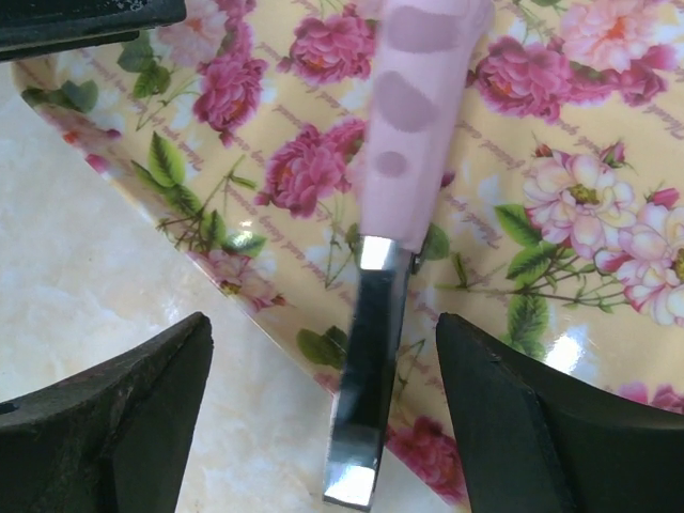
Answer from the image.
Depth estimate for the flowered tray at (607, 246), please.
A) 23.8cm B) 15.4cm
B
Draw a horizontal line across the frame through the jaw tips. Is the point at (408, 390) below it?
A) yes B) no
A
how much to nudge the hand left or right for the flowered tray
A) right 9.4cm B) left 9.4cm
A
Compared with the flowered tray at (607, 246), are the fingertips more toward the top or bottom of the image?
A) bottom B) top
A
